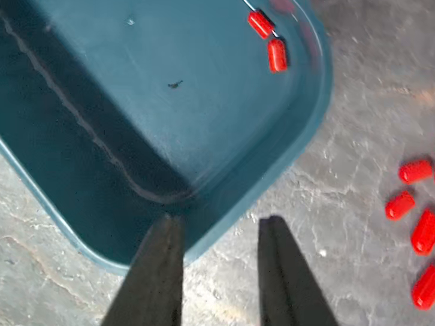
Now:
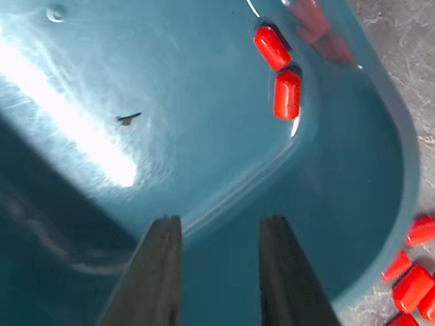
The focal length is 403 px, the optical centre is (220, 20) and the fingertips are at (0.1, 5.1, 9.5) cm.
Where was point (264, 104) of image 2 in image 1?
[262, 62]
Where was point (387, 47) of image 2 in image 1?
[346, 19]
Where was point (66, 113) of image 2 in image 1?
[137, 85]
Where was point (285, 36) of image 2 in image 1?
[270, 18]
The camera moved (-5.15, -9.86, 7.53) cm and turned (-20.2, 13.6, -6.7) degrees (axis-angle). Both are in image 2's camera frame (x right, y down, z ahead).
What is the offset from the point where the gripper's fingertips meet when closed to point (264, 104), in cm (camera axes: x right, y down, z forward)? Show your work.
In image 1: (262, 62)
Lens distortion: small
Without the rotation = (262, 62) rotated by (20.2, -13.6, 6.7) degrees = (168, -84)
Shift in y = -84 - 104 = -188 px
Pixels from centre = -84 - 20 = -104 px
Depth = (focal length · move down - pixels from centre · move ahead) / shift = (403 · (-9.86) - (-104) · 7.53) / (-188) = (-3973.58 - (-783.12)) / (-188) = -3190.46 / (-188) = 17.0 cm
Right of the camera ≈ 1.9 cm
Down from the camera ≈ 3.3 cm
From the fingertips = (right, down, depth) - fingertips = (1.9, 3.3, 17.0) - (0.1, 5.1, 9.5) = (1.8, -1.8, 7.5) cm
Between the fingers? no
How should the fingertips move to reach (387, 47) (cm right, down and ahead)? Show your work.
In image 1: (346, 19)
Lens distortion: small
Without the rotation = (346, 19) rotated by (20.2, -13.6, 6.7) degrees = (258, -116)
Shift in y = -116 - 47 = -163 px
Pixels from centre = -116 - 20 = -136 px
Depth = (focal length · move down - pixels from centre · move ahead) / shift = (403 · (-9.86) - (-136) · 7.53) / (-163) = (-3973.58 - (-1024.08)) / (-163) = -2949.5 / (-163) = 18.1 cm
Right of the camera = (x - centre x) · depth / focal length = (387 - 220) · 18.1 / 403 = 7.5 cm
Down from the camera = (y - centre y) · depth / focal length = (47 - 20) · 18.1 / 403 = 1.2 cm
From the fingertips = (right, down, depth) - fingertips = (7.5, 1.2, 18.1) - (0.1, 5.1, 9.5) = (7.4, -3.9, 8.6) cm
Between the fingers? no
